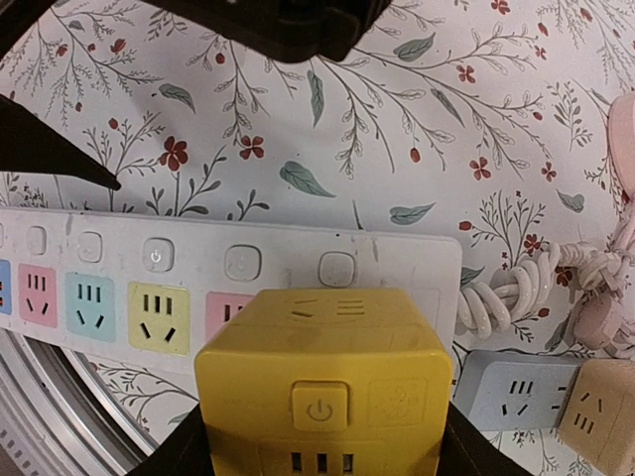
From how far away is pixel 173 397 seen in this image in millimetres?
176

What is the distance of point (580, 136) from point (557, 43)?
0.253 feet

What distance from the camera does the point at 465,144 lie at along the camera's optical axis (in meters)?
0.182

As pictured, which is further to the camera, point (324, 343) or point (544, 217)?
point (544, 217)

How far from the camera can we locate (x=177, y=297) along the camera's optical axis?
0.147 metres

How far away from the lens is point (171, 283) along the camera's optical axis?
14.7 cm

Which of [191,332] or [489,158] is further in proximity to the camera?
[489,158]

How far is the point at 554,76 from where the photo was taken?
0.607 ft

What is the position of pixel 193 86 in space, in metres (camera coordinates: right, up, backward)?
(-0.074, 0.089, -0.178)

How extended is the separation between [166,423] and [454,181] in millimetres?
229

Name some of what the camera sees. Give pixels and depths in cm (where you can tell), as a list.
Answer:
- coiled white cable (515, 287)
- power button (319, 409): 6.7 cm
- white power strip (397, 260): 15.0 cm
- yellow cube plug (322, 382): 6.8 cm
- pink socket (224, 311)

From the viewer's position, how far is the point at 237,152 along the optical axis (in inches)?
7.03

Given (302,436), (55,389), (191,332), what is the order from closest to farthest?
1. (302,436)
2. (191,332)
3. (55,389)

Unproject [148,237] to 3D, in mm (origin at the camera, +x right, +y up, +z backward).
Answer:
(-81, -1, -147)

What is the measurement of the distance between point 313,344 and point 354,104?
14.7cm

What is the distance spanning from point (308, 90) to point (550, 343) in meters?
0.223

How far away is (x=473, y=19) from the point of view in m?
0.184

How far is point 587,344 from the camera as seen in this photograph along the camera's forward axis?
0.525 feet
